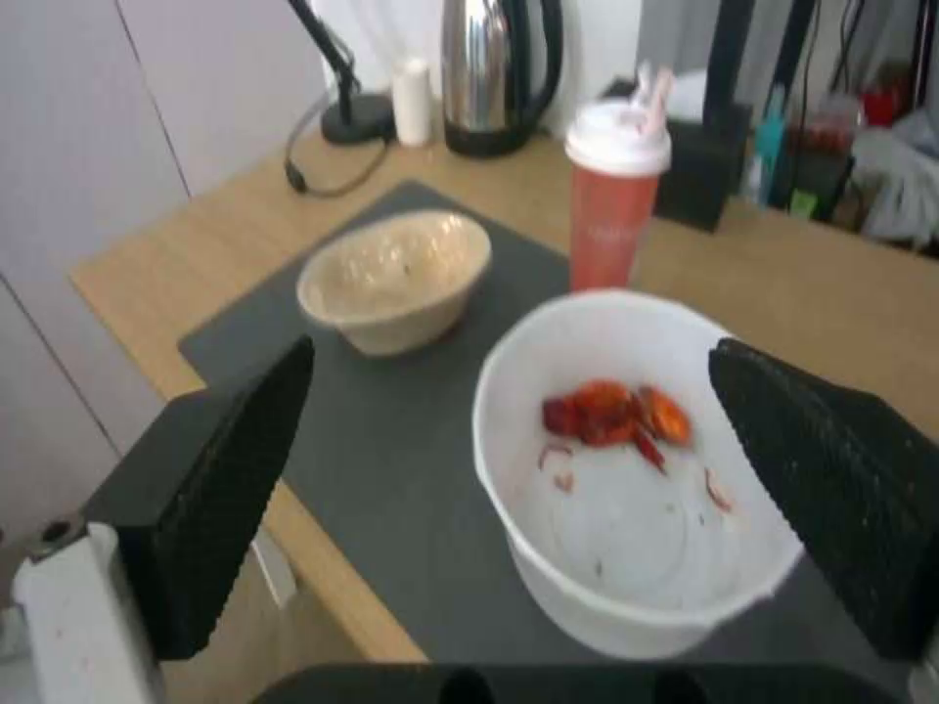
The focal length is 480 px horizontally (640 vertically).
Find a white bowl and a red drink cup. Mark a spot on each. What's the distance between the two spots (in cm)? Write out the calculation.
White bowl: at (634, 560), depth ≈ 37.8 cm
Red drink cup: at (621, 154), depth ≈ 38.1 cm
Gap in the image plane ≈ 24.3 cm
Depth gap = 38.1 − 37.8 = 0.3 cm
Straight-line distance = √(gap in the image plane² + depth gap²) = √(24.3² + 0.3²) = 24.3 cm
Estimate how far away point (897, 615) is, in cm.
7.3
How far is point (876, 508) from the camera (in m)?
0.075
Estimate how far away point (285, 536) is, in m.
0.409
